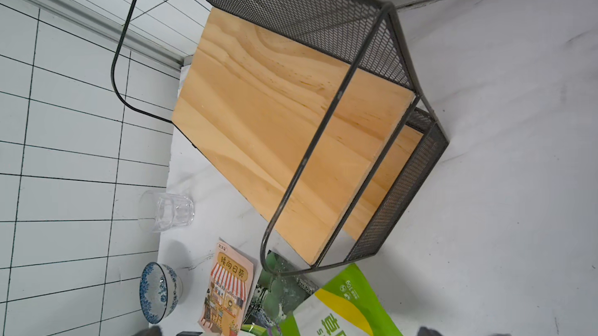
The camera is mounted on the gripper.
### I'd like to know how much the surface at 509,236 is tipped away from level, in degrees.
0°

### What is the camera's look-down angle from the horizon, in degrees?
54°

